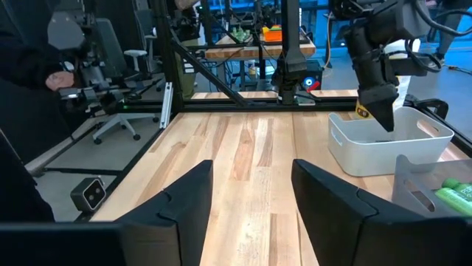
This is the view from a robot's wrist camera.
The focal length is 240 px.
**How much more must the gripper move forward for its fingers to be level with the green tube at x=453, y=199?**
21.0cm.

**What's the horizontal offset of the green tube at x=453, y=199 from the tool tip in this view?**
32.4cm to the right.

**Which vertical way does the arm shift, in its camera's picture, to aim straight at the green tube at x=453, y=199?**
Down.

